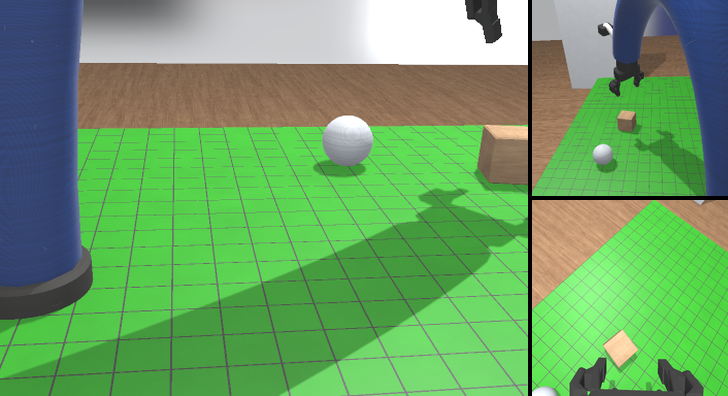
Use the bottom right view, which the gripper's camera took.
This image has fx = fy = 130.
The distance between the lens and the block located at [620, 348] is 26 centimeters.
Out of the spot at pixel [631, 236] and the spot at pixel [685, 346], closest to the camera is the spot at pixel [685, 346].
The depth of the spot at pixel [648, 304] is 35 centimeters.
From the lens, the spot at pixel [632, 353] is about 26 centimeters away.
Along the camera's viewing axis, the spot at pixel [706, 264] is 42 centimeters out.
Depth-wise, of the spot at pixel [577, 200] and the spot at pixel [643, 350], the nearer is the spot at pixel [643, 350].
